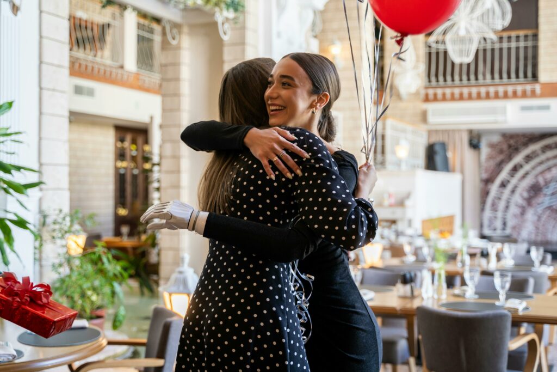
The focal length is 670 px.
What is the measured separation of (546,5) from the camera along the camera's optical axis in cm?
1705

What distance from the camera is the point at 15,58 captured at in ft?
13.8

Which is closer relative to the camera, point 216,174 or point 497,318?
point 216,174

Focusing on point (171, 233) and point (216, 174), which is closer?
point (216, 174)

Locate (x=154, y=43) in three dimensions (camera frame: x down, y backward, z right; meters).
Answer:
(-3.25, -15.23, -2.82)

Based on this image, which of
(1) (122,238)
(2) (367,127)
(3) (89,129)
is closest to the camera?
(2) (367,127)

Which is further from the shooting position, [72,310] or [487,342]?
[487,342]

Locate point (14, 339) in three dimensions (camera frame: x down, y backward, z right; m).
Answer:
(0.66, -2.89, -1.14)

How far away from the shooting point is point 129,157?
1620 centimetres

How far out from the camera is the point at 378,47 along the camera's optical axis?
1.78m

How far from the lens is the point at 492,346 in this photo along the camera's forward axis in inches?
129

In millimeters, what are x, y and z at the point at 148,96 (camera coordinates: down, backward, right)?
(-1966, -14727, -2871)

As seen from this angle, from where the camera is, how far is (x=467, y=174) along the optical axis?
59.6 feet

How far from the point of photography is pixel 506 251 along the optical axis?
632 centimetres

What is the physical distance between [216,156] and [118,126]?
14761 millimetres

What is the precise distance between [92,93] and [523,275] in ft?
33.1

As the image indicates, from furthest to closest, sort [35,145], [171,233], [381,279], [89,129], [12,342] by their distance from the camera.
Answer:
[89,129] → [171,233] → [381,279] → [35,145] → [12,342]

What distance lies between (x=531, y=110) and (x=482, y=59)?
2659 millimetres

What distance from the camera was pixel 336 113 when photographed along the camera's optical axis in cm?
1037

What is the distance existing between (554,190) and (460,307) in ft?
52.8

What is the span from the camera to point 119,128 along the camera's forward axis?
15.9m

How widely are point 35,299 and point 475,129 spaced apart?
1670 cm

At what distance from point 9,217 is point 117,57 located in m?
10.8
